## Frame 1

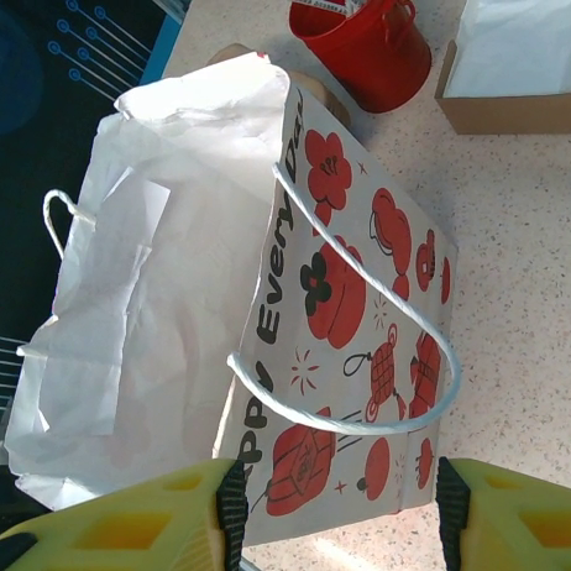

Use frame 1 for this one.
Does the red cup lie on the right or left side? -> right
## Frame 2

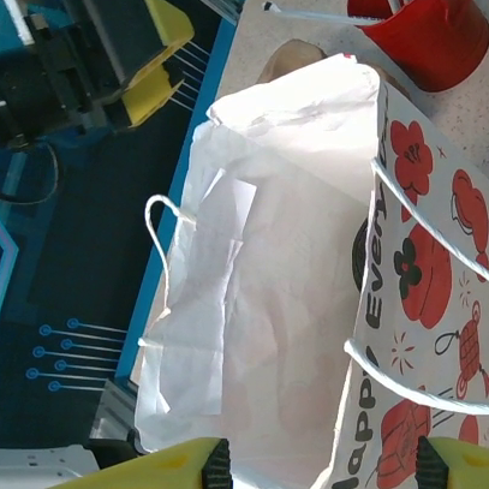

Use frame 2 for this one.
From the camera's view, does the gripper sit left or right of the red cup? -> left
